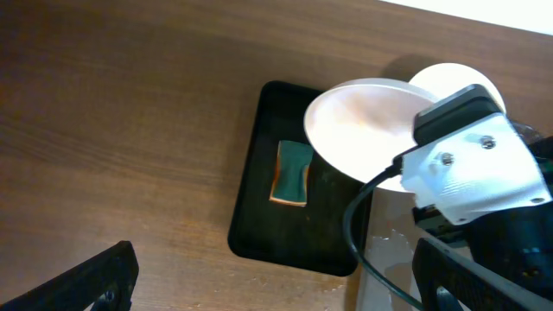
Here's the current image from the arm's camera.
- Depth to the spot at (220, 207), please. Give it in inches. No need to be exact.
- 17 in.
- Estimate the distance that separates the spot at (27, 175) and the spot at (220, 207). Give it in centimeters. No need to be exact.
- 29 cm.
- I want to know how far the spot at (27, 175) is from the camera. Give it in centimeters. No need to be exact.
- 41 cm.
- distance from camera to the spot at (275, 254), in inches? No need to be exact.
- 17 in.
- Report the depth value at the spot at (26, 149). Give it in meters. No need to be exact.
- 0.42 m.
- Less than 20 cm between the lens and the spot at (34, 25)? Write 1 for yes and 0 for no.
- 0
